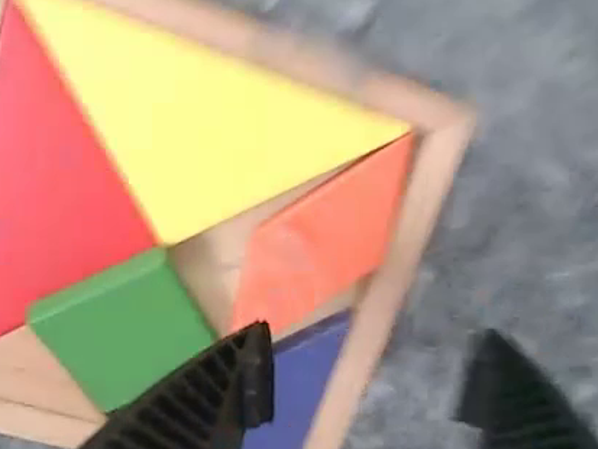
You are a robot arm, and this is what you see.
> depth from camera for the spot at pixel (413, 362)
0.187 meters.
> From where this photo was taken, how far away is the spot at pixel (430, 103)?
0.169 meters.
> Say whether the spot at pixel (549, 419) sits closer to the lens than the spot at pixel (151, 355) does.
Yes.
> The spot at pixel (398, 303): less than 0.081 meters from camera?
No.
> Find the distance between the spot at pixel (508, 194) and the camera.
0.178 meters.
